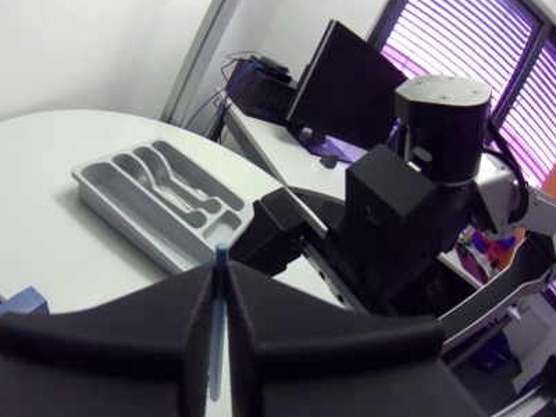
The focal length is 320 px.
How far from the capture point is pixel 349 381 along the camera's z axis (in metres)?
0.04

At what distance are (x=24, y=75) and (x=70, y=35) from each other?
0.525 ft

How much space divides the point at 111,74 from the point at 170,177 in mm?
488

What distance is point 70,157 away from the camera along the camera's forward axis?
554 mm

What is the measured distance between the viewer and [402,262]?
0.516ft

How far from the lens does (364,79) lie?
1268mm

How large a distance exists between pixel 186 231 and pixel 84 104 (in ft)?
2.02

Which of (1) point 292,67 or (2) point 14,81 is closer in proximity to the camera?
(2) point 14,81

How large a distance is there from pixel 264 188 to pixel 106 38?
642mm

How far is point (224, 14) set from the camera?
2.504 feet

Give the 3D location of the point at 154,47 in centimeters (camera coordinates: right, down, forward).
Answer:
(-41.8, -57.1, 94.9)

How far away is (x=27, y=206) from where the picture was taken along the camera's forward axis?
407mm

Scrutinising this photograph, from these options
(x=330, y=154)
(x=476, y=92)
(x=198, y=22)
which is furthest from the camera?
(x=330, y=154)

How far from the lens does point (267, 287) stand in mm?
76

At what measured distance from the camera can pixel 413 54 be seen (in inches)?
78.11

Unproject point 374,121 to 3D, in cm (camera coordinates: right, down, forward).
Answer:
(48.8, -41.4, 146.7)

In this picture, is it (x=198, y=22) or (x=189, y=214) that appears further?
(x=198, y=22)

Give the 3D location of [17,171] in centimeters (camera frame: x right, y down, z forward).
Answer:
(-48.3, -6.3, 43.9)

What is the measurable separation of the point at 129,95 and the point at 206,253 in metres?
0.78

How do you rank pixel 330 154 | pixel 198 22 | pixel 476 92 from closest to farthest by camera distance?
pixel 476 92, pixel 198 22, pixel 330 154

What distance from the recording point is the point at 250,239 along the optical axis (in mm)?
192

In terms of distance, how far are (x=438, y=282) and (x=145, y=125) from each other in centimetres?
185.0

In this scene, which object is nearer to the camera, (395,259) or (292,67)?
(395,259)
